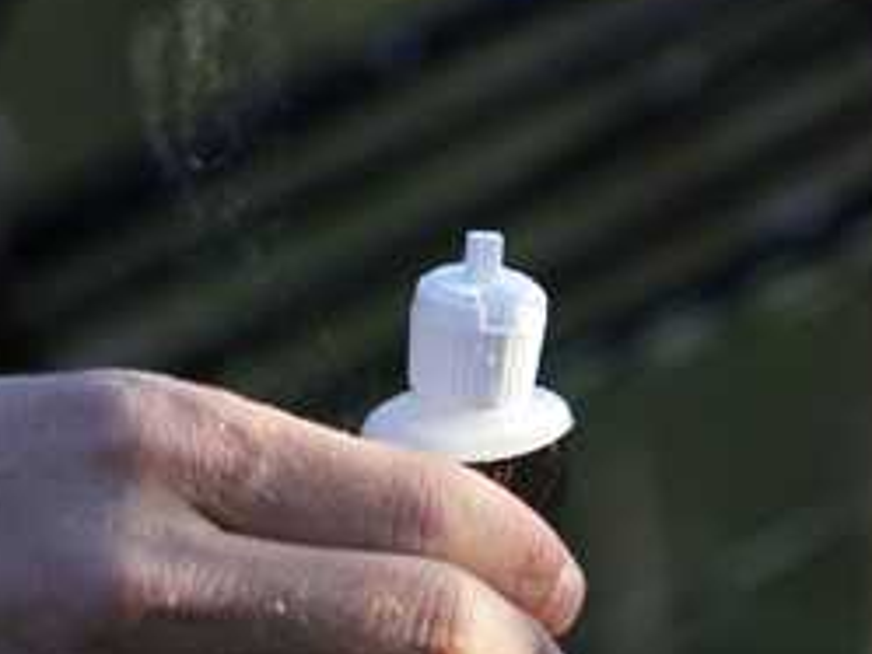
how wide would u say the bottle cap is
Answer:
21 millimetres
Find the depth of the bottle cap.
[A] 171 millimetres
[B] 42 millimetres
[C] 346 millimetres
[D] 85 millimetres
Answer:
[C]
